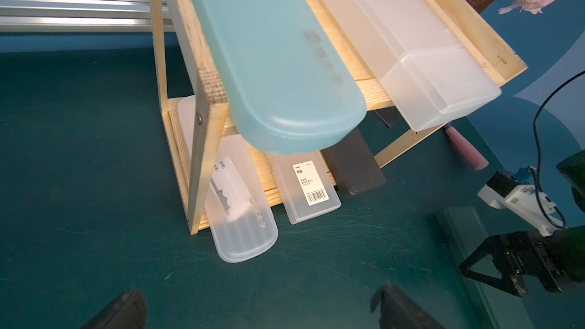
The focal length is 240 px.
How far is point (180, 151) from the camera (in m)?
0.296
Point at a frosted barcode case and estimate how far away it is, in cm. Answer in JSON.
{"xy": [308, 190], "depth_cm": 30.1}
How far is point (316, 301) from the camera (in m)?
0.294
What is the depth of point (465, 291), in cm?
36.5
